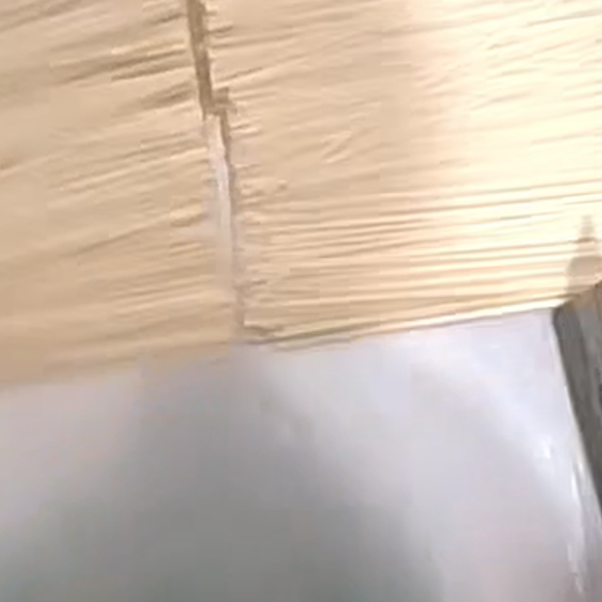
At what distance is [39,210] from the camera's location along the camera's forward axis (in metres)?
0.534

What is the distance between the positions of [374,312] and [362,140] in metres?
0.078

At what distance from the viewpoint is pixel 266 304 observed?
0.526m

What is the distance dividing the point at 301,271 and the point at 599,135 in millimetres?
153

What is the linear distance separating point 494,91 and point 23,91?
0.694 ft

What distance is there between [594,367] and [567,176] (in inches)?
3.63

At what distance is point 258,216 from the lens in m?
0.531

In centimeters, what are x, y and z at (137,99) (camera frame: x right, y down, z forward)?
(-7.3, -8.9, 52.9)

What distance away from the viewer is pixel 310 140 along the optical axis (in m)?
0.537

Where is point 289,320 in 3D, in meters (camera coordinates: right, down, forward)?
(-0.005, 0.009, 0.527)

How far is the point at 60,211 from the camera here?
534 millimetres

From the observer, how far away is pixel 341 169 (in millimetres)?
538

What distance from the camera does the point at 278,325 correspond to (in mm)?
525

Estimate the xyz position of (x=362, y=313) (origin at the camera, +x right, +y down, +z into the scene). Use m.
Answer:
(0.028, 0.006, 0.535)

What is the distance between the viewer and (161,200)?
53.3 cm

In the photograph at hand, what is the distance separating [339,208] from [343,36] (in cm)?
7.8

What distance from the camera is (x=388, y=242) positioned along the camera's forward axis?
0.540m

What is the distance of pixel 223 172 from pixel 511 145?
0.134 meters
